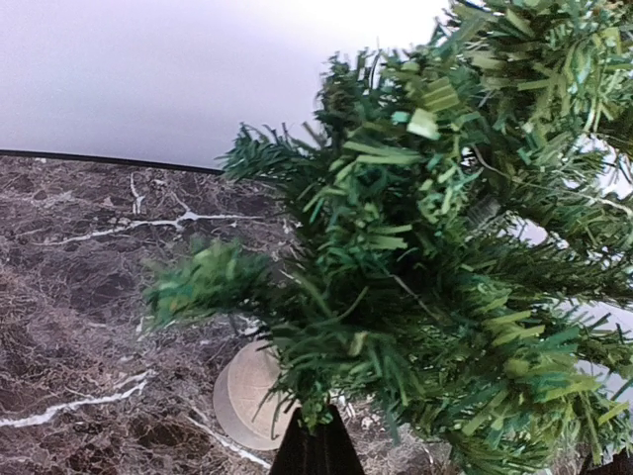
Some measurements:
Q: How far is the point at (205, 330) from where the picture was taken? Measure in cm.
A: 32 centimeters
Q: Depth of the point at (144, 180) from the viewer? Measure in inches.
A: 16 inches
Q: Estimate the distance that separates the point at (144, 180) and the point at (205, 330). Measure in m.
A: 0.21 meters
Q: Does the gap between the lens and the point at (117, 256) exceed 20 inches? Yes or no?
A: no
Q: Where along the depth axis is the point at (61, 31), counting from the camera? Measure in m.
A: 0.26 meters
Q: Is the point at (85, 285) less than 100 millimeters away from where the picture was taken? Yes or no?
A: no
